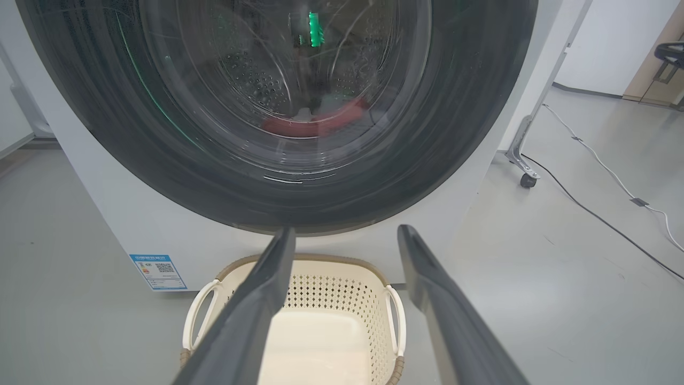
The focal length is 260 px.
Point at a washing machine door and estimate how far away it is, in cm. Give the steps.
Position in the image: (469, 106)
Endpoints: (78, 118), (497, 118)
Span in pixels = 497 − 78 = 419 px
Actual span ≈ 42.6 cm
Depth = focal length × actual span / span in pixels = 260 × 42.6 / 419 = 26.4 cm
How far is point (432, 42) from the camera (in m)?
0.29
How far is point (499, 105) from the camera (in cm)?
28.1
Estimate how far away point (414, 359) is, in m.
0.47
